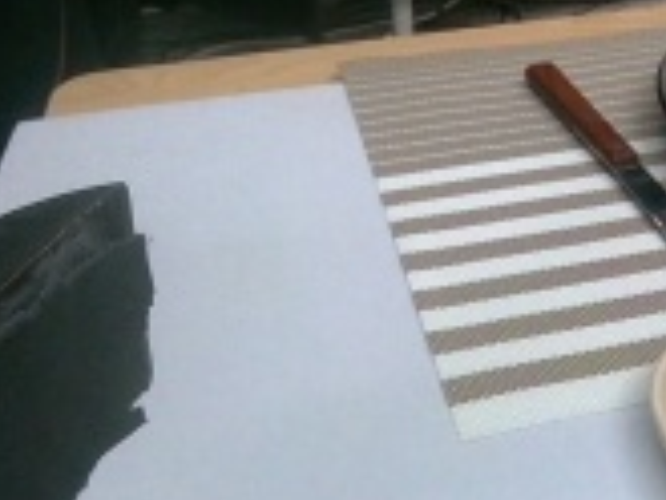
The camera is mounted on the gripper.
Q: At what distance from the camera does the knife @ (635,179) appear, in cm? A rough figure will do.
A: 35 cm
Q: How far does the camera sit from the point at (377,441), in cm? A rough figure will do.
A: 26 cm
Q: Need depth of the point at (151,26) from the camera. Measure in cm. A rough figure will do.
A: 215 cm
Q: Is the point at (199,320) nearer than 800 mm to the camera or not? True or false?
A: True
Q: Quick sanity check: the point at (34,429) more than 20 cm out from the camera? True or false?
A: False
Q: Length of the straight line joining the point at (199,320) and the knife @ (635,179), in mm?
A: 178 mm
